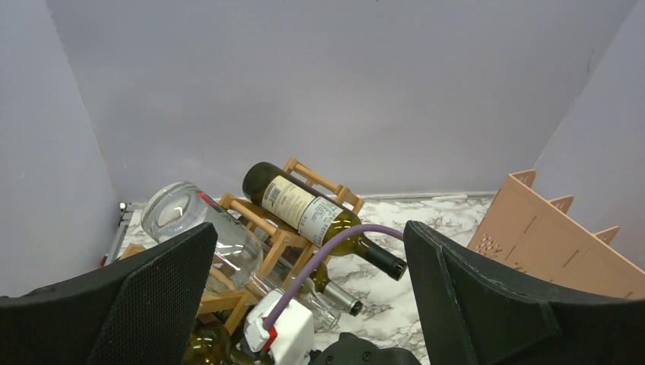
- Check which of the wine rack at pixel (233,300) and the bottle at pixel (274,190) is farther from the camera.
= bottle
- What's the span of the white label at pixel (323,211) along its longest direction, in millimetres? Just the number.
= 64
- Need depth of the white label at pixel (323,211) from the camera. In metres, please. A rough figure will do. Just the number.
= 0.48
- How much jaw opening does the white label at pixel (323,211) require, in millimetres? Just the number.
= 43
